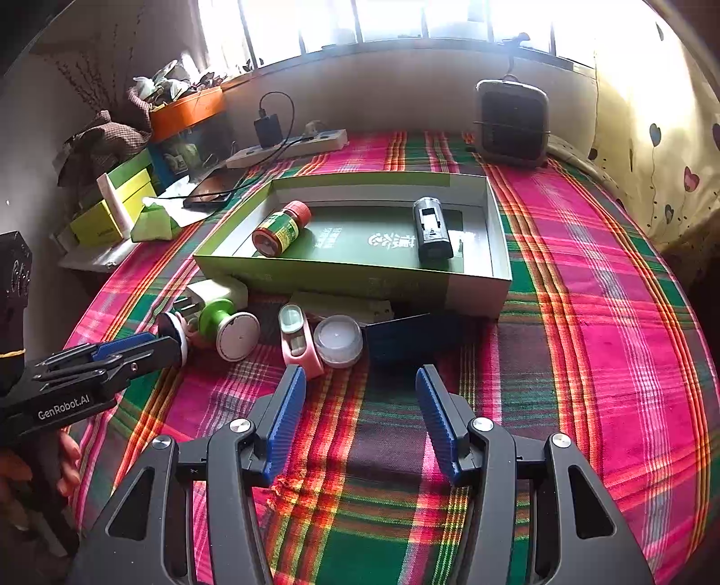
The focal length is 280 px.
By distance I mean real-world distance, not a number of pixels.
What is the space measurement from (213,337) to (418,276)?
13.9 cm

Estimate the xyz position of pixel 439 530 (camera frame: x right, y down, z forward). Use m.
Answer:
(0.037, 0.104, 0.090)

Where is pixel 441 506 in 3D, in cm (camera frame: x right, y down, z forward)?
(3.9, 9.5, 9.9)

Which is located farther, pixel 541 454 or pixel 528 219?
pixel 528 219

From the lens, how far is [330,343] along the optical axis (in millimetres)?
151

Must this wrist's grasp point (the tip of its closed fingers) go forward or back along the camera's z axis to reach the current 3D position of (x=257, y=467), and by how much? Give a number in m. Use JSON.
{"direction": "back", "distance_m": 0.065}

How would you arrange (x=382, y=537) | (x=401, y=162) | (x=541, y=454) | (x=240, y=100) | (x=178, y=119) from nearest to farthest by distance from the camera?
(x=541, y=454) < (x=382, y=537) < (x=401, y=162) < (x=178, y=119) < (x=240, y=100)

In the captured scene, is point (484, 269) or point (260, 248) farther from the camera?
point (260, 248)

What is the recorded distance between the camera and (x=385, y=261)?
21.5 cm

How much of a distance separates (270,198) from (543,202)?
12.73 inches

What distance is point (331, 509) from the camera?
105mm

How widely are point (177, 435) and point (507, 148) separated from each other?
495 mm

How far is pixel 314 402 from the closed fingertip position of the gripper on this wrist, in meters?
0.037

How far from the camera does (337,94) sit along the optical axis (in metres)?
0.493

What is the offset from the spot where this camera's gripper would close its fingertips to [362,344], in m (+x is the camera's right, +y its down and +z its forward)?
(0.002, -0.011, 0.038)

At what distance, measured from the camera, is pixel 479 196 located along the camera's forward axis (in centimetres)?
24.3

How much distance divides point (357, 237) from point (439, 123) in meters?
0.440

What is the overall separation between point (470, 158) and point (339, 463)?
1.418 feet

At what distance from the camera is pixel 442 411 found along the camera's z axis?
8.5 centimetres

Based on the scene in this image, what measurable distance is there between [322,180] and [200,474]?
11.31 inches

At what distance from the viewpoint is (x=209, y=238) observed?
22.0 cm

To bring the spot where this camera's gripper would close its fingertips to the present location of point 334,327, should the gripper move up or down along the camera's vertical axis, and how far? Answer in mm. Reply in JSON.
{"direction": "up", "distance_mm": 22}

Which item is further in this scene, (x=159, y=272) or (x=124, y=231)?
(x=124, y=231)

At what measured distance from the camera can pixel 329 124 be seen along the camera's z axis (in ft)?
1.800

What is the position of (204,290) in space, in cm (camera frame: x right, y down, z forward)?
(-10.8, -0.8, 17.4)

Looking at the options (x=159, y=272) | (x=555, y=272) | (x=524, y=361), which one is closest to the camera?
(x=524, y=361)

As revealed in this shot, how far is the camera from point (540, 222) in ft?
0.757
